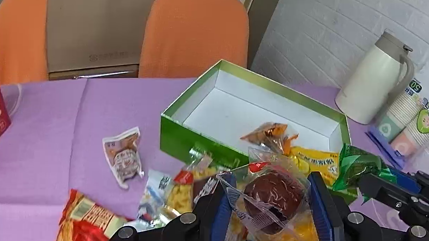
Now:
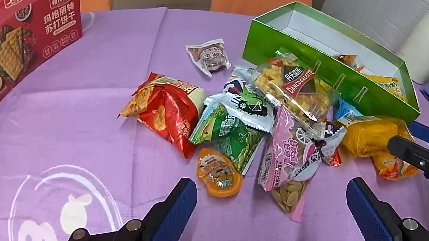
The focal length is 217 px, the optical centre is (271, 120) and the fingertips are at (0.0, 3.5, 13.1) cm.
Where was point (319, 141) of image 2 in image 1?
out of view
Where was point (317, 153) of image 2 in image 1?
out of view
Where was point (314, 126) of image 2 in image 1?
out of view
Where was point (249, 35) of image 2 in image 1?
[161, 129]
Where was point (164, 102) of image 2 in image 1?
out of view
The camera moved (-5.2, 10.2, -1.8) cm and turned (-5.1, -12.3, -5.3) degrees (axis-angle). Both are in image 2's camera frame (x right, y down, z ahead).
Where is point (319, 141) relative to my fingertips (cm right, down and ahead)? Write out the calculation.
Same point in image 1: out of view, so can't triangulate
Estimated depth ≈ 20.5 cm
Right of the camera = (x - centre x) · depth / focal length = (319 - 271) · 20.5 / 217 = 4.5 cm
Down from the camera = (y - centre y) · depth / focal length = (141 - 120) · 20.5 / 217 = 2.0 cm
Offset = (right, down, depth) - fingertips = (4.5, 2.0, 20.5) - (0.0, 3.5, 13.1) = (4.5, -1.5, 7.4) cm
Is that point where the fingertips would close? no
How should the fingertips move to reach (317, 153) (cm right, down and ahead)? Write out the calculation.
Same point in image 1: out of view, so can't triangulate
Estimated depth ≈ 19.4 cm
Right of the camera = (x - centre x) · depth / focal length = (317 - 271) · 19.4 / 217 = 4.1 cm
Down from the camera = (y - centre y) · depth / focal length = (153 - 120) · 19.4 / 217 = 3.0 cm
Offset = (right, down, depth) - fingertips = (4.1, 3.0, 19.4) - (0.0, 3.5, 13.1) = (4.1, -0.5, 6.3) cm
Is that point where the fingertips would close? no
